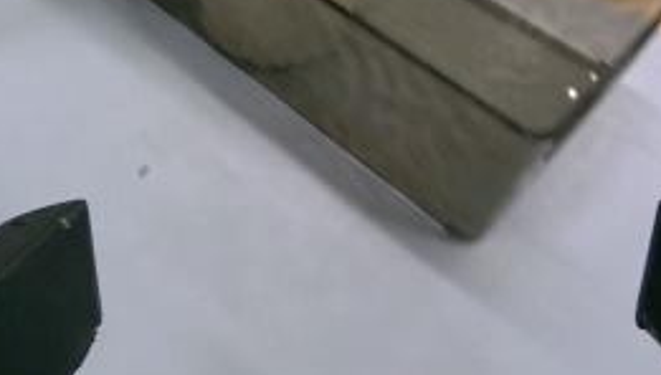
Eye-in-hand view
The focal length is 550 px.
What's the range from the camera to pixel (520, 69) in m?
0.300 m.
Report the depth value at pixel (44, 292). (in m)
0.071 m.
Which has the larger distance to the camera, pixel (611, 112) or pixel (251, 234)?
Pixel (611, 112).
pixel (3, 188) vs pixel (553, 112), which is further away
Pixel (553, 112).
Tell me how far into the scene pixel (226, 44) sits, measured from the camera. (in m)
0.274 m.
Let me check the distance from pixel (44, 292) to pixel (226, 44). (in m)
0.221 m.
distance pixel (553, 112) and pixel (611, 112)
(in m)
0.032 m.
